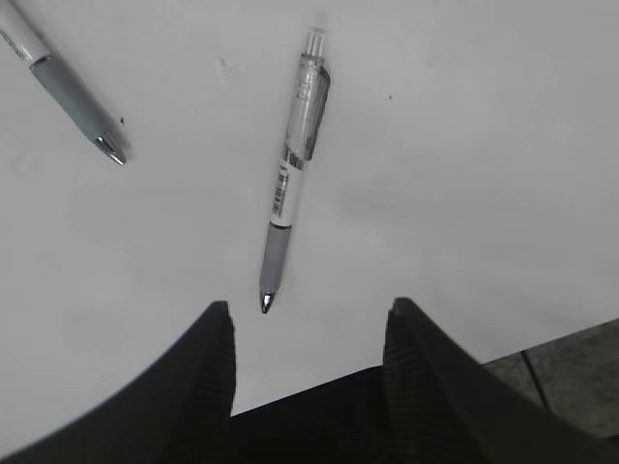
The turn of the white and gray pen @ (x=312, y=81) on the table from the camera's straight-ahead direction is 13 degrees.
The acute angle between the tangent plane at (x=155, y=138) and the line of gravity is 90 degrees.
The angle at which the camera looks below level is 65 degrees.
